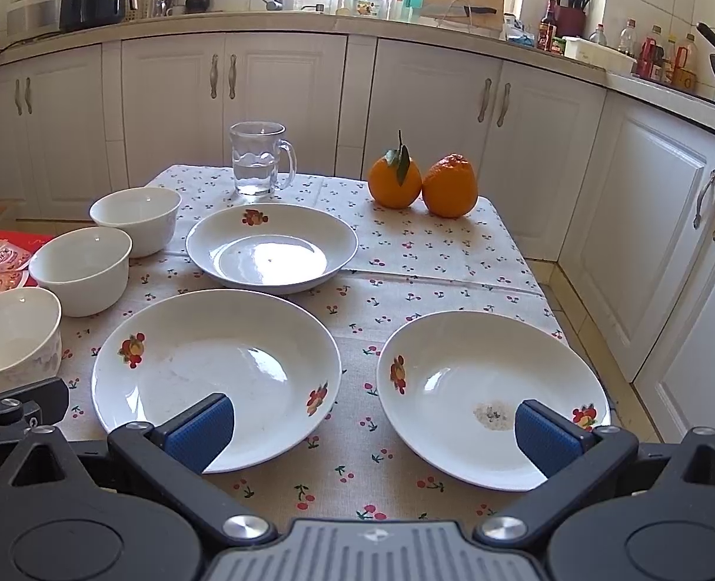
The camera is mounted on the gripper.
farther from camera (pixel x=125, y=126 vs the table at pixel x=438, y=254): pixel x=125, y=126
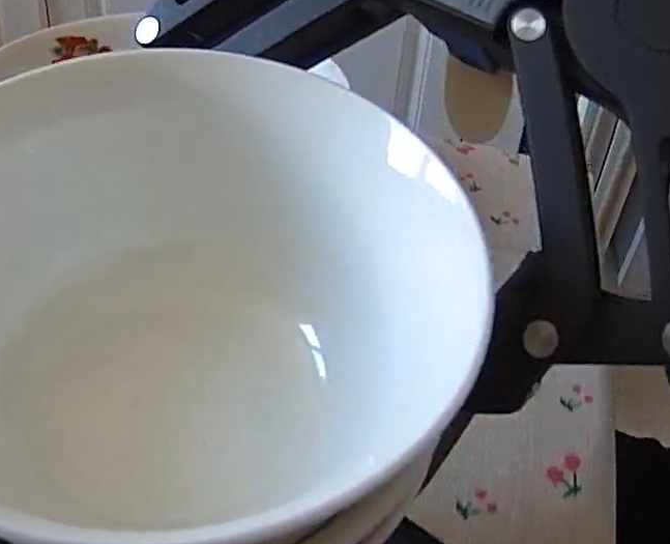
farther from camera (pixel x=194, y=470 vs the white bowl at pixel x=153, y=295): white bowl at pixel x=153, y=295
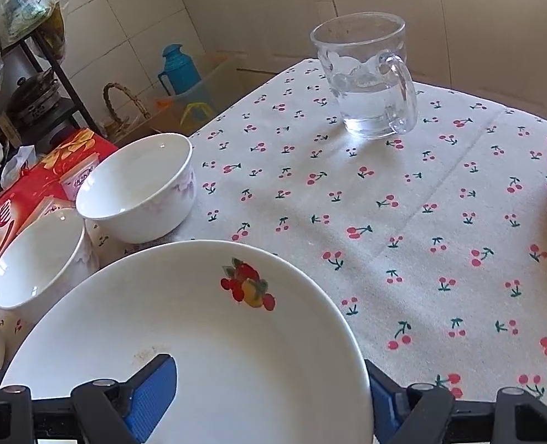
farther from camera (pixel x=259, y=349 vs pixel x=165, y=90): pixel x=165, y=90
